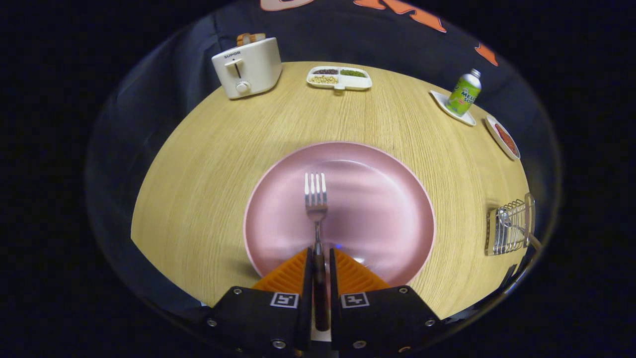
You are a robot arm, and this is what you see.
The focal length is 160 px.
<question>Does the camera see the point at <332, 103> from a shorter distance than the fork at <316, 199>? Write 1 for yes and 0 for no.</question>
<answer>0</answer>
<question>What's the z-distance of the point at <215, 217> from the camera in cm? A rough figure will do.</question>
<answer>19 cm</answer>
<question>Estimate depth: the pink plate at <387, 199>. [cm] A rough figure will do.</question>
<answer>18 cm</answer>
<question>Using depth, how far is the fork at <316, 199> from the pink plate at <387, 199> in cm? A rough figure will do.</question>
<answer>9 cm</answer>
